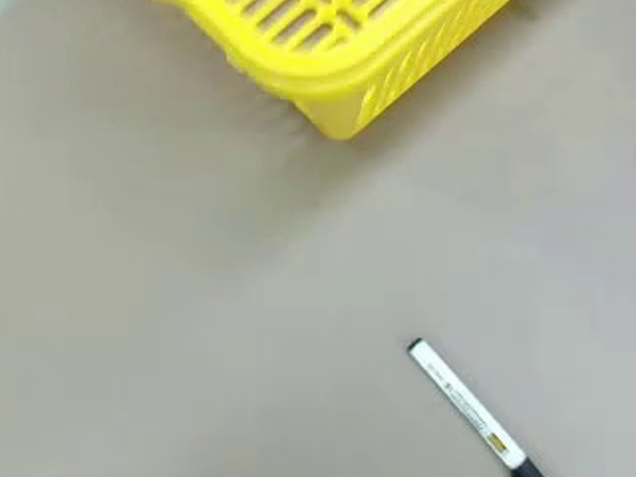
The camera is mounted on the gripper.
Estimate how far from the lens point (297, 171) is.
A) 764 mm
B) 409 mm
B

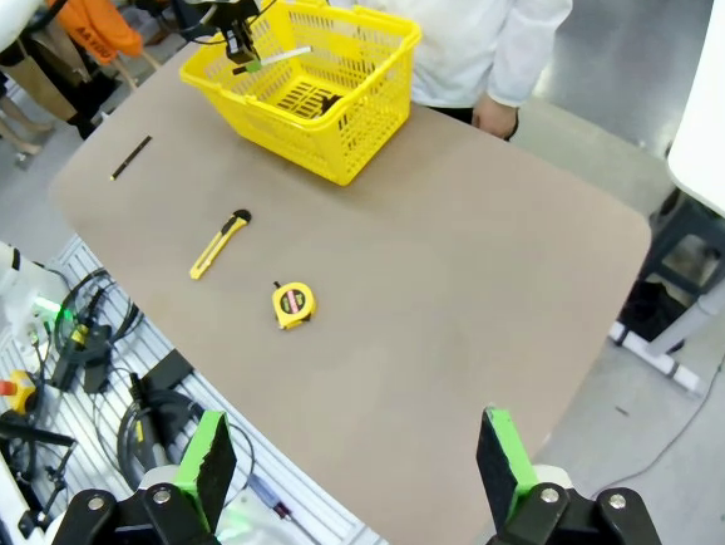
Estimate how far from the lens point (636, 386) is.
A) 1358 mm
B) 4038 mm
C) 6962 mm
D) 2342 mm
A

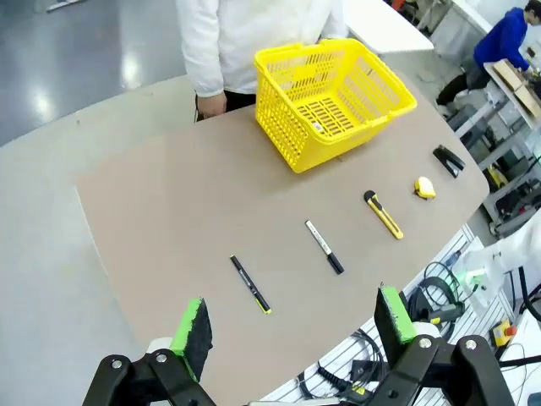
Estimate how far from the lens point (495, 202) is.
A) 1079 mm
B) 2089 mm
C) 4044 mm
B

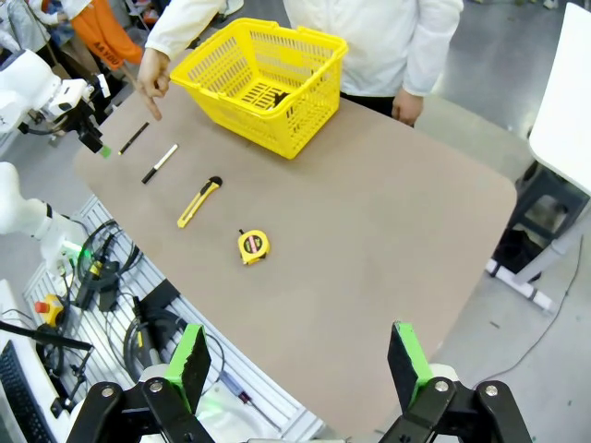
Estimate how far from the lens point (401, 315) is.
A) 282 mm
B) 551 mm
B

